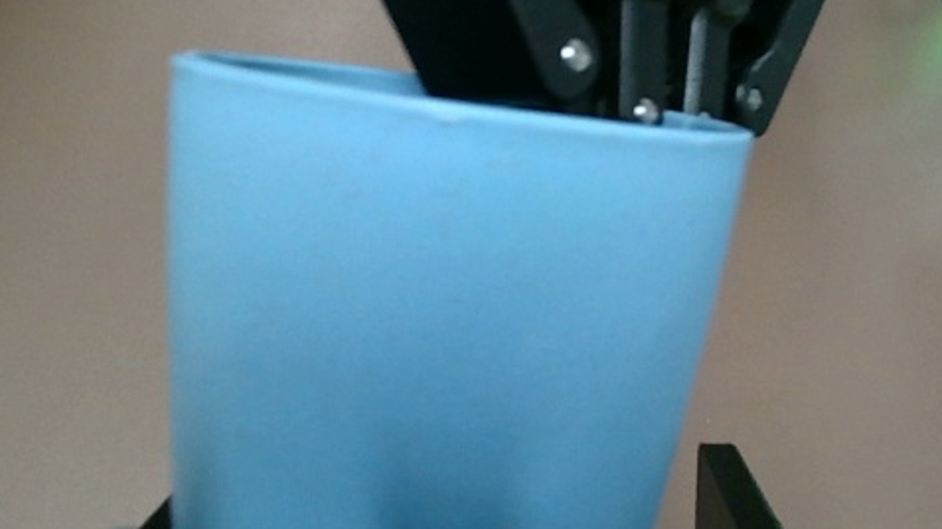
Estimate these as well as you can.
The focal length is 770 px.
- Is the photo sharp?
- No, it looks somewhat soft and grainy.
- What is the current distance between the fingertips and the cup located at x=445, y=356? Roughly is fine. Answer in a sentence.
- Distance is 80 mm.
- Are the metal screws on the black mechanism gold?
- No, they're silver.
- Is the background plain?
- Yes, it's mostly plain.
